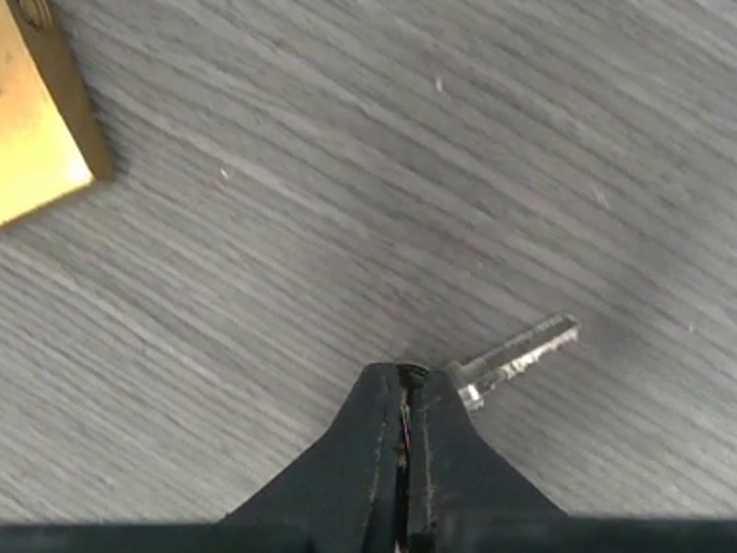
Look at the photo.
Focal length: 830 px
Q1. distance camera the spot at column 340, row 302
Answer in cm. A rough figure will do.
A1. 16

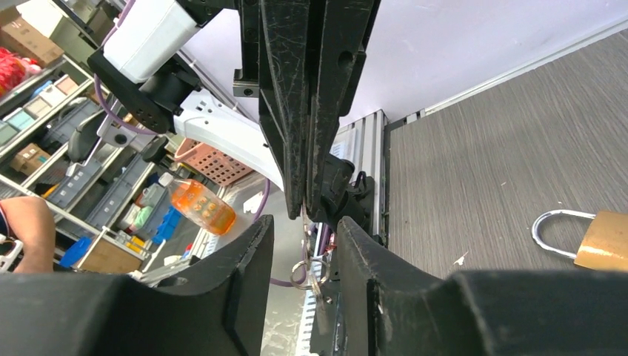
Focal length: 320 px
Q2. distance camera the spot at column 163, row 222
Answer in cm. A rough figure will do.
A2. 347

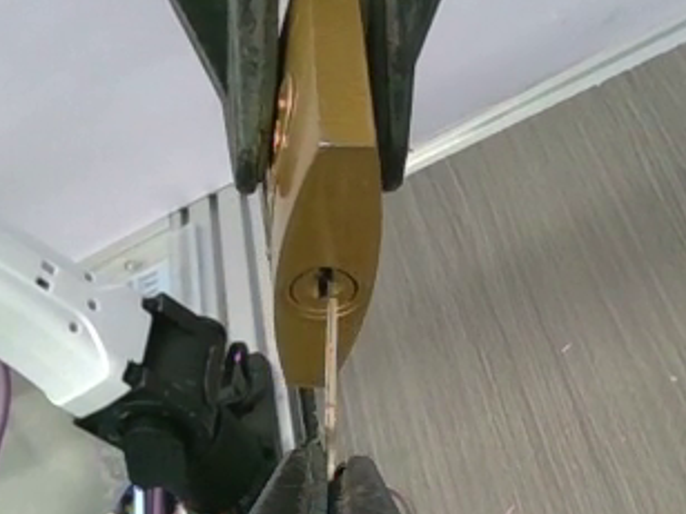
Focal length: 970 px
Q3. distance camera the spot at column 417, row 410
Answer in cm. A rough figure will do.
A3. 60

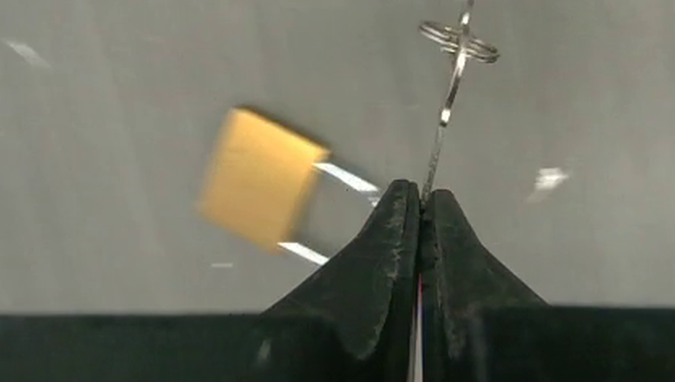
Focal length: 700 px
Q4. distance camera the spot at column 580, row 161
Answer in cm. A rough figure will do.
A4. 33

